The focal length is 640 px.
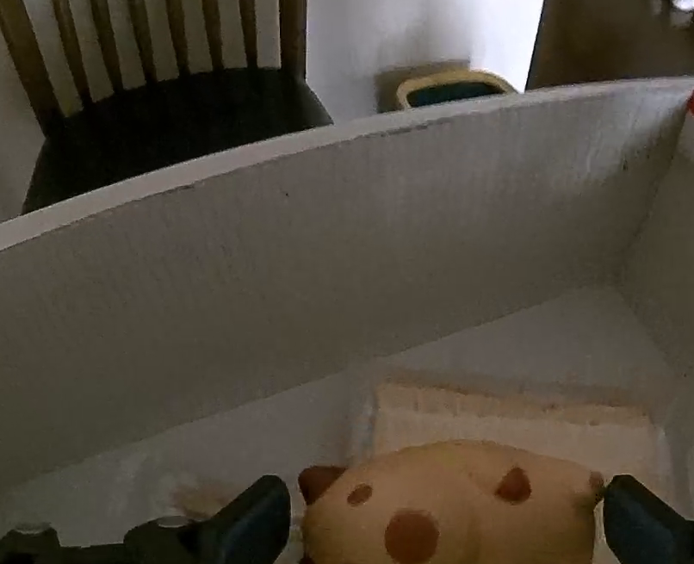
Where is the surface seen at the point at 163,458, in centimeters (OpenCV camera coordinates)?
(-6.8, 6.2, 22.2)

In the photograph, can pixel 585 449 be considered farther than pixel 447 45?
No

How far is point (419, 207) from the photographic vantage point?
0.19 metres

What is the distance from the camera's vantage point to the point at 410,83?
116.2cm

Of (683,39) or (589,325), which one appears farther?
(683,39)

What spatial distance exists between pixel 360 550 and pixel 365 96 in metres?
1.14

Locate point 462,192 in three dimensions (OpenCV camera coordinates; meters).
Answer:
(0.034, -0.027, 0.190)

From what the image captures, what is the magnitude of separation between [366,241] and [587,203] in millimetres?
84

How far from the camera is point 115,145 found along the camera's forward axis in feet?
2.79

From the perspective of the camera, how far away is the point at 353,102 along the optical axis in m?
1.19

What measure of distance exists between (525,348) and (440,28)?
101.4cm

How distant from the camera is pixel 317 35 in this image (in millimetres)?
1046

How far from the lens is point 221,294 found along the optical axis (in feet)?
0.61

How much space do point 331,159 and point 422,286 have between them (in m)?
0.07

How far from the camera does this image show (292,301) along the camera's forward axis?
20.0 centimetres

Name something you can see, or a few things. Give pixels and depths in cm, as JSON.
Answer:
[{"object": "box", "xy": [283, 241], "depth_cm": 18.0}, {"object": "spotted toy", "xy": [455, 534], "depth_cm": 12.9}]

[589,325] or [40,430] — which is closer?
[40,430]

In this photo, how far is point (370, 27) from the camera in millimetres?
1074
